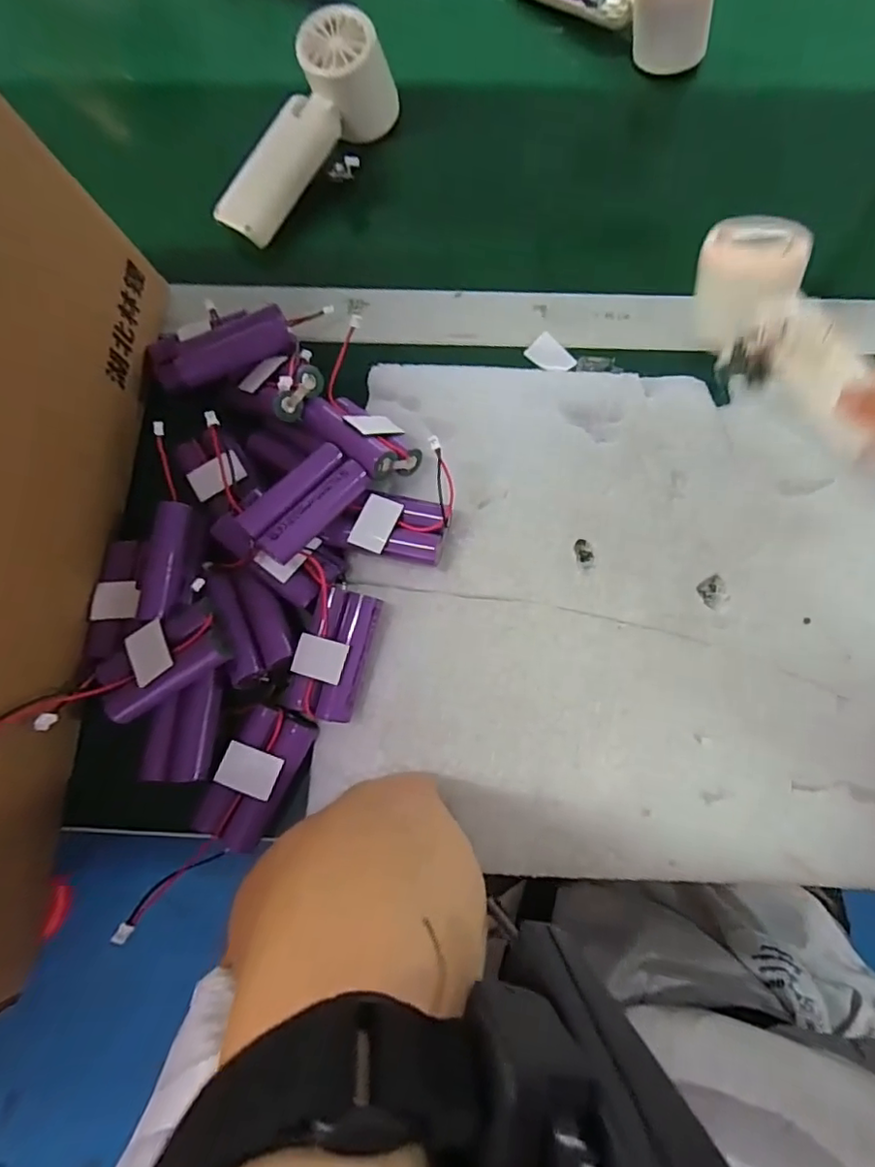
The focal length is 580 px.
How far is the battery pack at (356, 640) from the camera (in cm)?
30.6
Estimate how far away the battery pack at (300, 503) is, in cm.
30.7
